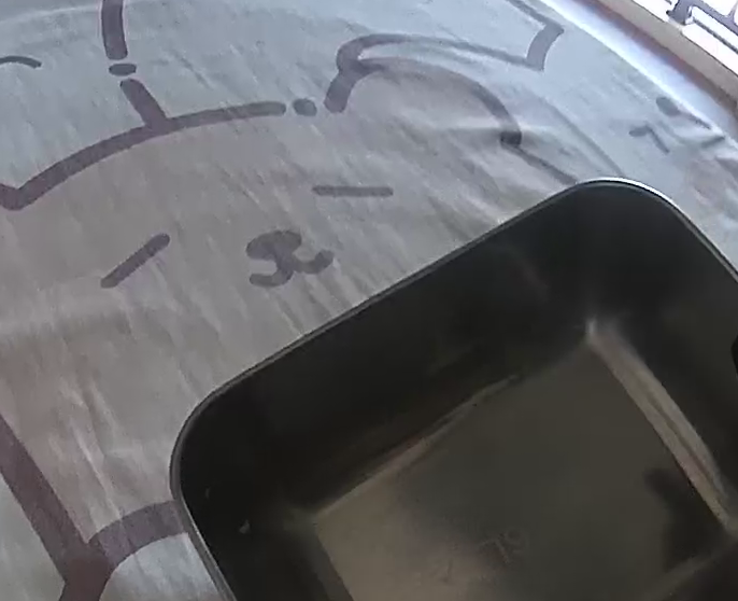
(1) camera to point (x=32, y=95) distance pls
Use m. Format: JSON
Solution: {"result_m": 0.360}
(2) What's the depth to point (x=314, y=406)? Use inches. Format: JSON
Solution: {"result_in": 7.4}
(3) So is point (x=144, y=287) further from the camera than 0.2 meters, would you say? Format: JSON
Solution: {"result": true}
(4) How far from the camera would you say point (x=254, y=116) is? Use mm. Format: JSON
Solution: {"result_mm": 374}
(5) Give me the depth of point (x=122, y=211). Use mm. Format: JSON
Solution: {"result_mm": 315}
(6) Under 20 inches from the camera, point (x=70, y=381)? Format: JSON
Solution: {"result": true}
